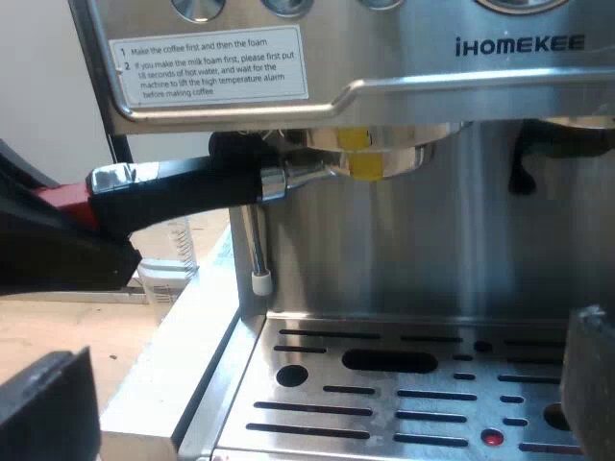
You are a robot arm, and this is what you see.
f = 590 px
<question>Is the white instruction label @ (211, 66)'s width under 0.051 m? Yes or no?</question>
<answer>Yes.</answer>
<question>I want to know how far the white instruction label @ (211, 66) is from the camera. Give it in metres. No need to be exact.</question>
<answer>The camera is 0.21 m from the white instruction label @ (211, 66).</answer>
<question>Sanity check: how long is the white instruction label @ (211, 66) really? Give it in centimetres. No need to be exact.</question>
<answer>7 cm end to end.</answer>
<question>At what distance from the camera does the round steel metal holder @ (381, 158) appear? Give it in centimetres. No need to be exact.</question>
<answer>The camera is 26 cm from the round steel metal holder @ (381, 158).</answer>
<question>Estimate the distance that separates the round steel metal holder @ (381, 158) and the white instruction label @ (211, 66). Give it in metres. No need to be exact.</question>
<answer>roughly 0.09 m</answer>
